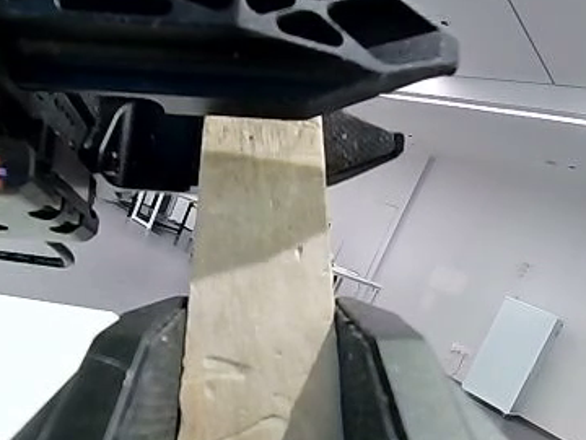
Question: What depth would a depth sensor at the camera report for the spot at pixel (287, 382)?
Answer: Roughly 3.3 inches.

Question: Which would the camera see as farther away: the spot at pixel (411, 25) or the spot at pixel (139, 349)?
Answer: The spot at pixel (411, 25).

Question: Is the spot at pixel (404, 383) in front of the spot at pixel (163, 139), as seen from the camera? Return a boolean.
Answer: True

